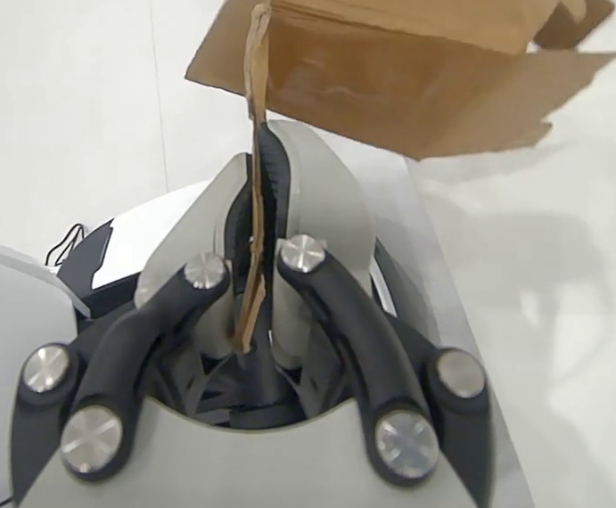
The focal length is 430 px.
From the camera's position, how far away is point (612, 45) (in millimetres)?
255

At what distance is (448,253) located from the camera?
11.12 inches

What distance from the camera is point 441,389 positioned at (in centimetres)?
7.8

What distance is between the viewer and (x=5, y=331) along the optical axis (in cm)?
29.4

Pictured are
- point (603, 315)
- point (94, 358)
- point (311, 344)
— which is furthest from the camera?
point (603, 315)

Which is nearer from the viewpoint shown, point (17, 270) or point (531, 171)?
point (531, 171)

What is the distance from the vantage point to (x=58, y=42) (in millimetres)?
1419

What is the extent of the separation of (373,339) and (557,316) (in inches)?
8.72

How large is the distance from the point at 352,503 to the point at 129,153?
4.209ft

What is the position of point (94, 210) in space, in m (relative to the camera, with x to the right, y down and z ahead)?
(-0.618, -0.119, 1.208)

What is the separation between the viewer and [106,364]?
70 mm

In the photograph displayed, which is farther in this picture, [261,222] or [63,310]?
[63,310]

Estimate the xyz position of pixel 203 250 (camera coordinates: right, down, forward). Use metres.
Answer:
(-0.021, -0.001, 0.093)

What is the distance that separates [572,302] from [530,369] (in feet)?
0.14

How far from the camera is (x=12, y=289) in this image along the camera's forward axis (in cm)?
31.3

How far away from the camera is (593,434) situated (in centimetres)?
25.2

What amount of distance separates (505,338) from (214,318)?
0.22m

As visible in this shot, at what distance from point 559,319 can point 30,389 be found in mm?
261

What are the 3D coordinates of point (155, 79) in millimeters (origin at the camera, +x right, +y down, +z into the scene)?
(-450, -527, 1196)

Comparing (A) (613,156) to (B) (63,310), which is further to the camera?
(B) (63,310)

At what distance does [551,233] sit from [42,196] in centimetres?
146.1

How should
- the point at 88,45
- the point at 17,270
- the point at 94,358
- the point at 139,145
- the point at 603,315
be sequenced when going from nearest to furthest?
the point at 94,358, the point at 603,315, the point at 17,270, the point at 139,145, the point at 88,45

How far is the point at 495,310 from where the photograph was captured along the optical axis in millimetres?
271
